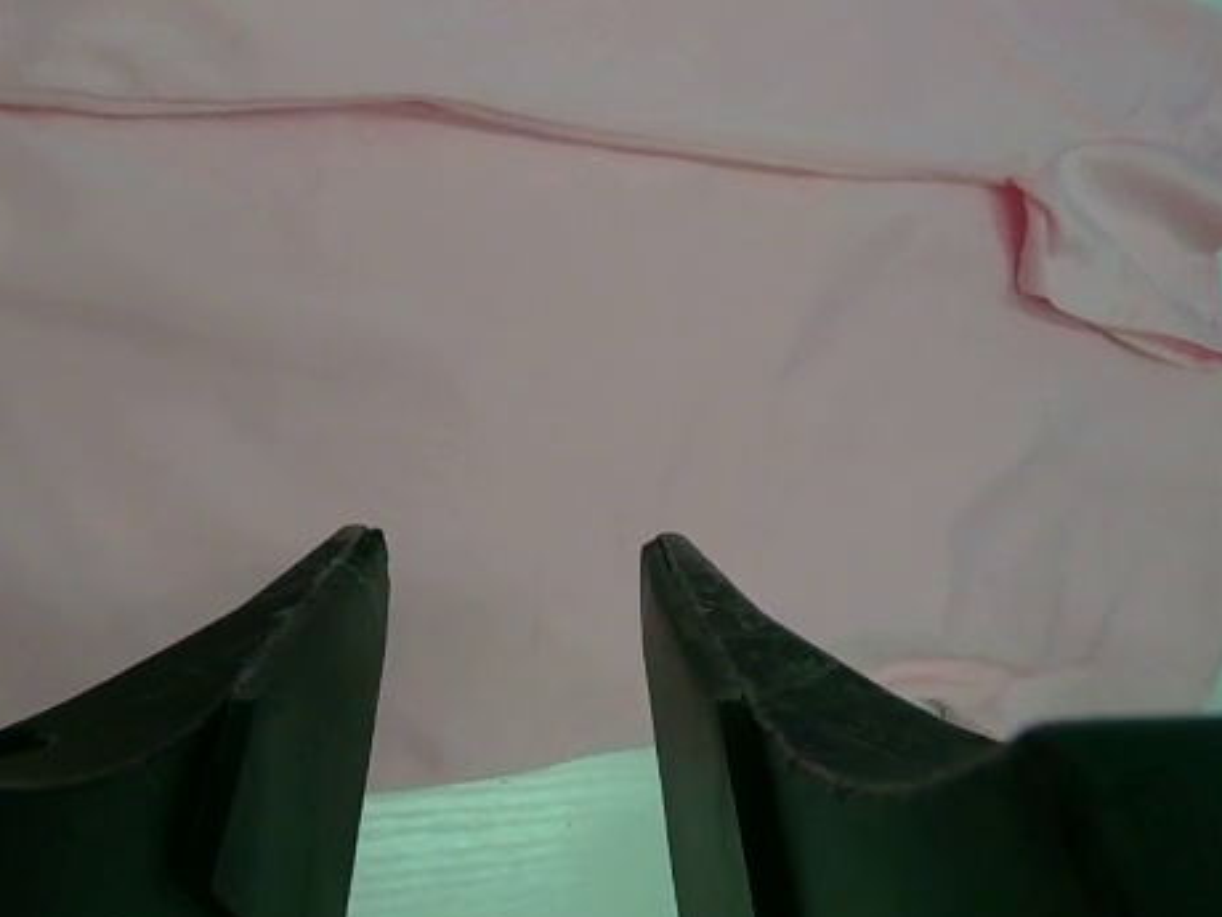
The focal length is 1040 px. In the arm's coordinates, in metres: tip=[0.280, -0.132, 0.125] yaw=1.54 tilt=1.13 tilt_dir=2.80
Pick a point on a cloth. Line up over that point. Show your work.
Cloth: pixel (524, 176)
Spot straight below the gripper: (274, 567)
Error right in the image ≈ 0.067 m
Error up in the image ≈ 0.109 m
Image right, in the arm's axes = (cos(yaw), sin(yaw)) = (cos(1.54), sin(1.54)) = (0.031, 1.000)
Image up, in the arm's axes = (-sin(yaw), cos(yaw)) = (-1.000, 0.031)
Move = error right × image right + error up × image up = 0.067 × (0.031, 1.000) + 0.109 × (-1.000, 0.031) = (-0.107, 0.070) m
Target = tip + move = (0.280, -0.132) + (-0.107, 0.070) = (0.173, -0.062) m
Length of the move = √((-0.107)² + 0.070²) = 0.128 m
Already lined up (within 0.02 m)? 0.128 ≥ 0.02, so no
